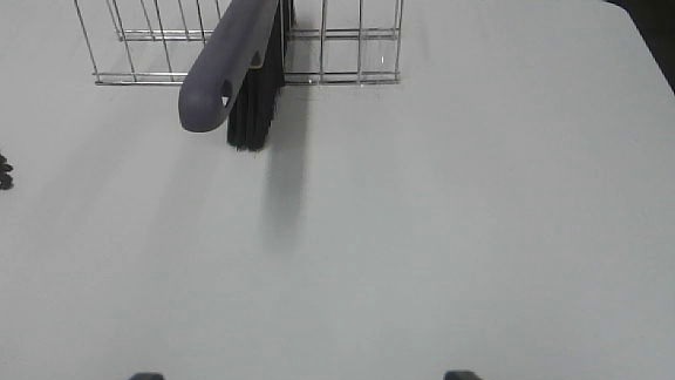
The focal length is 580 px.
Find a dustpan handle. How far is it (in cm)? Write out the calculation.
Pixel: (236, 47)
Edges: (204, 48), (245, 73)
Size in pixels = sqrt((245 - 204)^2 + (73 - 48)^2) = 48 px
True size: about 3.0 cm
Distance = focal length * true size / size in pixels = 580 * 3.0 / 48 = 36.2 cm
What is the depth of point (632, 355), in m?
0.384
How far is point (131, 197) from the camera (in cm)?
48.6
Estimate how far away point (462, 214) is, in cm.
46.6
